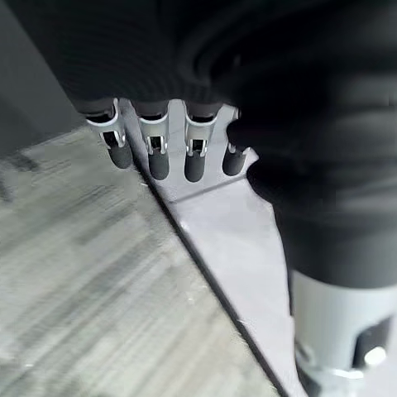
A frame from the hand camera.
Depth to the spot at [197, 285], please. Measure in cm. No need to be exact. 73 centimetres.
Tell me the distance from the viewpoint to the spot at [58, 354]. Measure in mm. It's roughly 474 millimetres from the lens.
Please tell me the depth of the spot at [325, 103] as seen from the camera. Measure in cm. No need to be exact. Maybe 5 centimetres.
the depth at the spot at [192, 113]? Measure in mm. Around 133 millimetres.
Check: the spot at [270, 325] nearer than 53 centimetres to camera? No
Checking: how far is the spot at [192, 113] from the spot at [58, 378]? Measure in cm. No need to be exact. They're about 58 centimetres apart.
